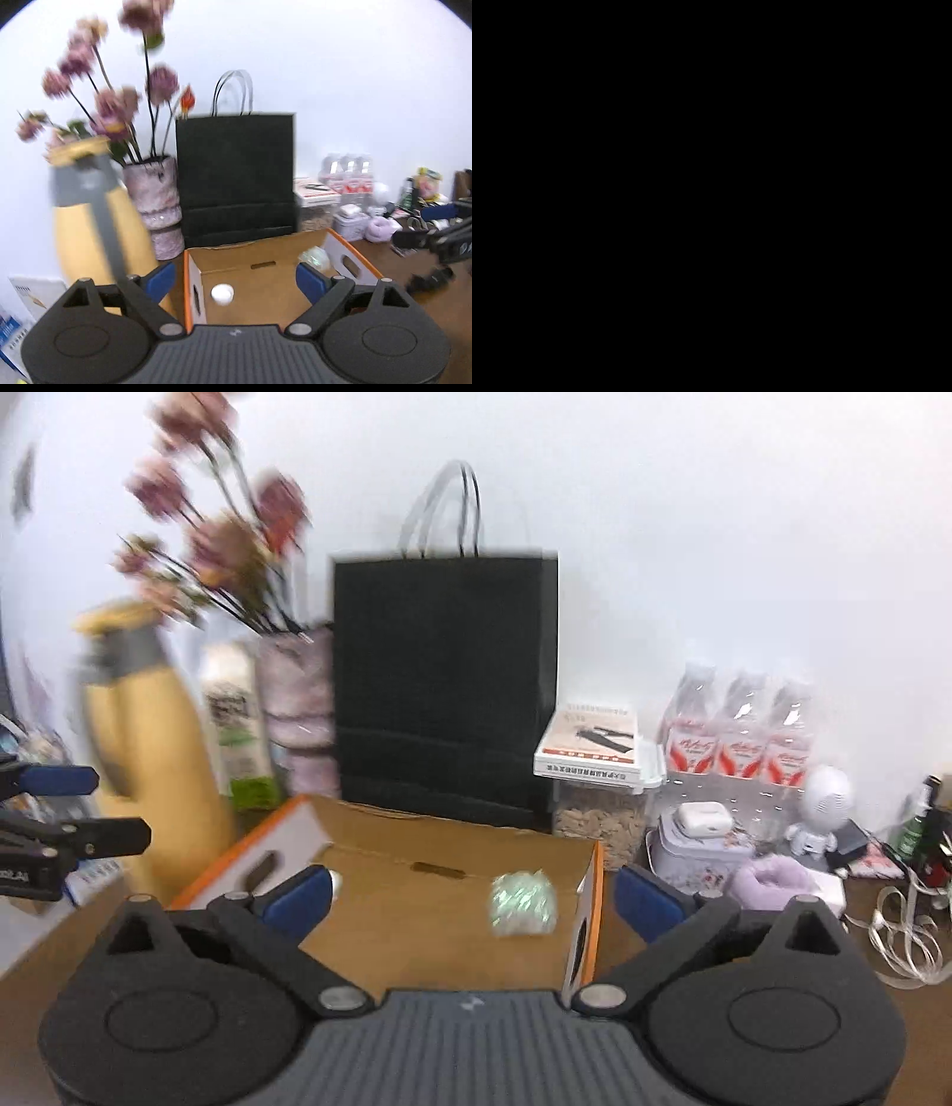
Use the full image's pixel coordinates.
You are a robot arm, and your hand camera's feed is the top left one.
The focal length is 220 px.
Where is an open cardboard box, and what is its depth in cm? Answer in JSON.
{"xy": [260, 257], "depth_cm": 46.8}
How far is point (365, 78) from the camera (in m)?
0.490
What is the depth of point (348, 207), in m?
0.546
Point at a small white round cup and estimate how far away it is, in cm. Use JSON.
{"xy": [222, 294], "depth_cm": 39.0}
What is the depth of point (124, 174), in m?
0.414
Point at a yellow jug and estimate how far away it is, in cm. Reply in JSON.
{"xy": [97, 224], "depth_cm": 16.4}
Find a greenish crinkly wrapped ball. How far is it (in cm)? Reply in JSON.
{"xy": [315, 257], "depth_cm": 42.0}
